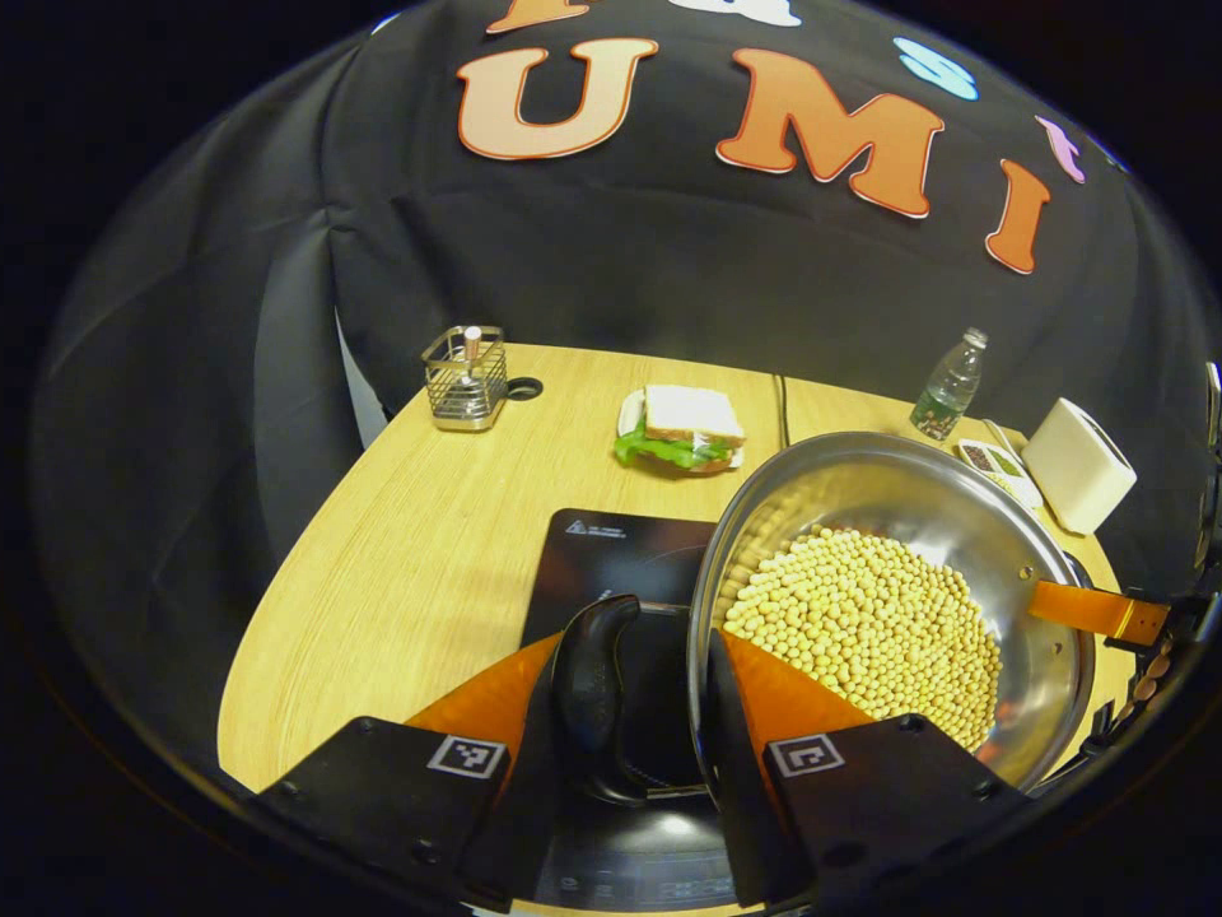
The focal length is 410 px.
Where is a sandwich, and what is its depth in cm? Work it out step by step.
Position in the image: (677, 418)
Edge pixels: (619, 421), (744, 436)
Size in the image = sqrt((744 - 619)^2 + (436 - 421)^2) = 126 px
Actual size ≈ 14.7 cm
Distance = focal length * actual size / size in the image = 410 * 14.7 / 126 = 47.8 cm
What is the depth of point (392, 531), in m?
0.328
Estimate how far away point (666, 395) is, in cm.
48.1
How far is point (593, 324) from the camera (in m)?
0.673
